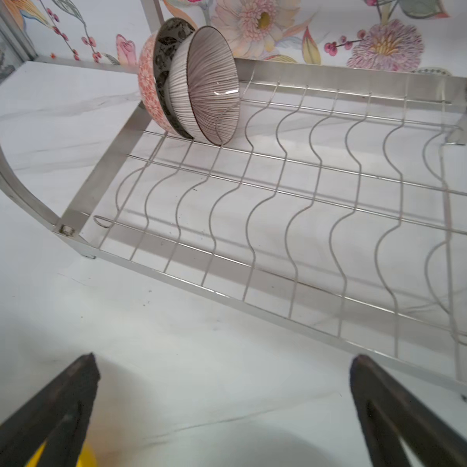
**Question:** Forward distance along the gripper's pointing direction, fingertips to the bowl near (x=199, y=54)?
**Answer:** Ignoring sideways offset, the bowl near (x=199, y=54) is ahead of the fingertips along the gripper's pointing direction by 28.8 cm.

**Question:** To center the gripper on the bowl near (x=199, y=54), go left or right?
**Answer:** To bring the tool in line with the bowl near (x=199, y=54), nudge it left.

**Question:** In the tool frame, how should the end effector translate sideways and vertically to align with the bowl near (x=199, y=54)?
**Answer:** In the gripper's frame, pointing the fingers straight at the bowl near (x=199, y=54) calls for a shift of 2.8 cm to the left and 11.7 cm up.

